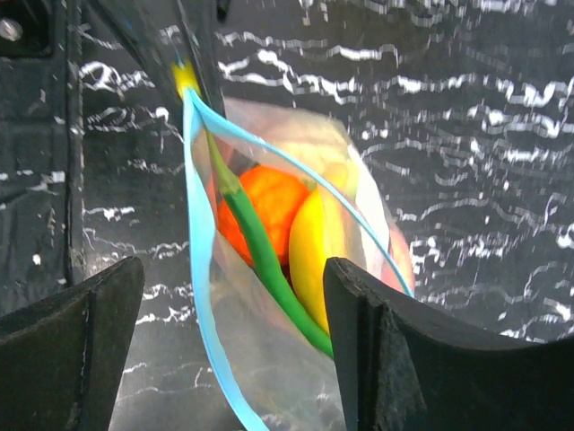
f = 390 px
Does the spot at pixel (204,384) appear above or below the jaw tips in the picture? below
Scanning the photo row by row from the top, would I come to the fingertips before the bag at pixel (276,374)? yes
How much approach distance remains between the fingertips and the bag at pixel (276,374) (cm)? ~3.5cm
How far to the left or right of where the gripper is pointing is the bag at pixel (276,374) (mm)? 29mm to the right
